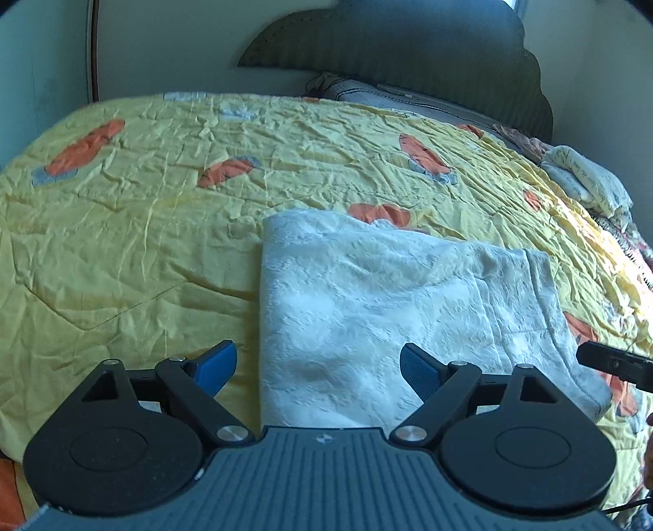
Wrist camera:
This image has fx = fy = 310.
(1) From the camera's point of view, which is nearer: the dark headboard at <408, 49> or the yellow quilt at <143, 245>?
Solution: yellow quilt
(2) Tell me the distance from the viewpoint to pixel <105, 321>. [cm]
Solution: 17.8
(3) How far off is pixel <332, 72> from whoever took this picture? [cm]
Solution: 120.3
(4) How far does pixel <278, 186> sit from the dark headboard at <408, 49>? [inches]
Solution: 54.1
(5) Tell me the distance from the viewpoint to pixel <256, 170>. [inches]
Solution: 14.2
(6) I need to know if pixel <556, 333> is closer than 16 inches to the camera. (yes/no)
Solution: Yes
